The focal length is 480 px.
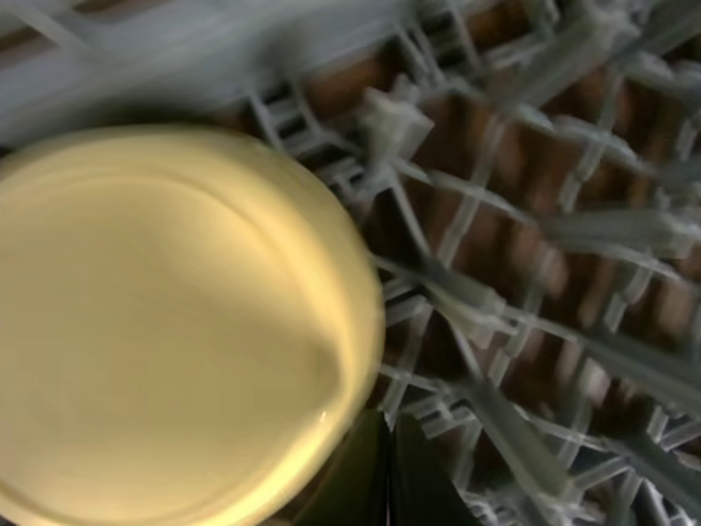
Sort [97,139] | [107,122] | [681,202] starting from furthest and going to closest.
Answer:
[681,202], [107,122], [97,139]

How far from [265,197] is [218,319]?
2.8 cm

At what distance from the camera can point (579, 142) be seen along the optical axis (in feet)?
0.59

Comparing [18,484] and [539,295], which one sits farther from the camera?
[539,295]

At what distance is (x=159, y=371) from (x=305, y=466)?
0.130 ft

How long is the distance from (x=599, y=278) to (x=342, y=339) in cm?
13.3

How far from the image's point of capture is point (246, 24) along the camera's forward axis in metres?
0.14

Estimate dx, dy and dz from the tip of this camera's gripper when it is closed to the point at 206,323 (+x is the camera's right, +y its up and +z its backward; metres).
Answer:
(-0.038, 0.021, -0.011)

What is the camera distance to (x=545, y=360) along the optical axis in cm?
19.3

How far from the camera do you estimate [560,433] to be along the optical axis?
18.7 cm

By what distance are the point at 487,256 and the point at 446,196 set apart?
30mm

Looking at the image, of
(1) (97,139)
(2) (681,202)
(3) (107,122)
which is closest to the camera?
(1) (97,139)

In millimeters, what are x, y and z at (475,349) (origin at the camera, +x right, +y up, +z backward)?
(51, -35, -189)

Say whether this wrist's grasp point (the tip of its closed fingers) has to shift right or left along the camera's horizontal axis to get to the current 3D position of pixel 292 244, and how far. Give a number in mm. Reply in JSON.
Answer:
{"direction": "left", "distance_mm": 20}

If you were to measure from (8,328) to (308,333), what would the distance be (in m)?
0.06

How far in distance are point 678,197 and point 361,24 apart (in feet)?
0.47

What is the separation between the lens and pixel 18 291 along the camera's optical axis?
106 mm

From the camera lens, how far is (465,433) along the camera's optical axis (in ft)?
0.63

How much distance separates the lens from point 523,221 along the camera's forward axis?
188 millimetres

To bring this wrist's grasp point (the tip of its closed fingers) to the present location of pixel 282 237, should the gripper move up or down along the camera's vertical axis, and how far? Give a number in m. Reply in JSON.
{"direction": "up", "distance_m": 0.040}

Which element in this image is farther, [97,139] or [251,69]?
[251,69]

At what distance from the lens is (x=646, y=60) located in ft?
0.58

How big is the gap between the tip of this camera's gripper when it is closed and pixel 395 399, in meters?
0.10

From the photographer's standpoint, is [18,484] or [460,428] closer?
[18,484]

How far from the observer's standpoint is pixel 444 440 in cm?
19.3

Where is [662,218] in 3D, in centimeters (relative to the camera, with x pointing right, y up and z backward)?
(7.8, 1.1, -11.3)

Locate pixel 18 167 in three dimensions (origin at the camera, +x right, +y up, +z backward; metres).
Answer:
(-0.070, 0.020, -0.105)
